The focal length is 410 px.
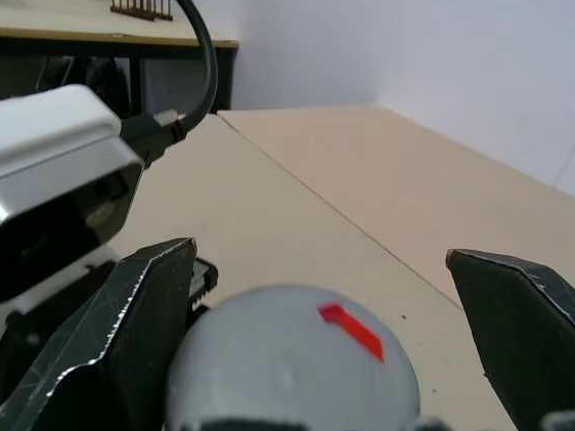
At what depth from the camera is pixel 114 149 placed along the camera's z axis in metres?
0.116

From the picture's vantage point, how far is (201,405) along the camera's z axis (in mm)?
64

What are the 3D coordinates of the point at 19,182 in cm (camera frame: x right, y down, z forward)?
(-6.4, -0.8, 9.6)

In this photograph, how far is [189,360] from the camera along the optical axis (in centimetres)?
7.4

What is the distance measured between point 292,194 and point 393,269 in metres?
0.162

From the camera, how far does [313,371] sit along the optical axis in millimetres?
69

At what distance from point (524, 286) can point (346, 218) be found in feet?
1.287

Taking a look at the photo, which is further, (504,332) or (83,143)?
(83,143)

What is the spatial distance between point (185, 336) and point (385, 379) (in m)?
0.042

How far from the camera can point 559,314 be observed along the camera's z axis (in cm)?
6.4

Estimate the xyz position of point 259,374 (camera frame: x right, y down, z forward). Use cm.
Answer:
(-0.5, 2.7, 6.8)

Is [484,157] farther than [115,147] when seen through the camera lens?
Yes

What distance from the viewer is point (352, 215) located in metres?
0.468

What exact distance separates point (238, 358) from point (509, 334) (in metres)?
0.052

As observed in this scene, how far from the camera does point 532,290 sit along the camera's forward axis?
0.229ft

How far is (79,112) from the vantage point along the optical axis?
4.42 inches

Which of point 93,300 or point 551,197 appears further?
point 551,197

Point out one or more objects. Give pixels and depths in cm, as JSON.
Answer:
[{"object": "grey lid", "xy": [278, 372], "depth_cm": 6.8}]
